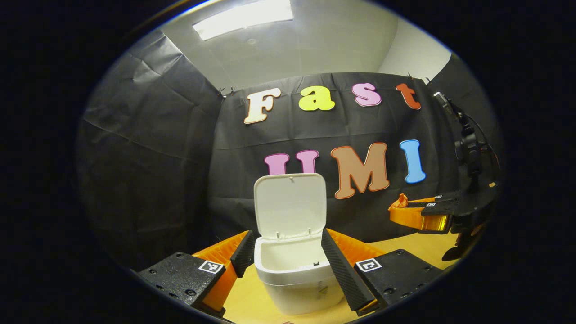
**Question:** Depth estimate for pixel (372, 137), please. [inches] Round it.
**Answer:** The depth is 26 in.

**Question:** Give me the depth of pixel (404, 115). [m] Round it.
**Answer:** Somewhere near 0.58 m.

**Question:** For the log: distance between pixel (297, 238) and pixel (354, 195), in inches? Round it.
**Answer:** Somewhere around 18 in.

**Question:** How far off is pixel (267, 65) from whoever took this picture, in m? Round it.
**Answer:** Around 1.48 m.

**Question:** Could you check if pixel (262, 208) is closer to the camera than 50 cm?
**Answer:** Yes.

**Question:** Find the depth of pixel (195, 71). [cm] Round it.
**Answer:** About 54 cm.

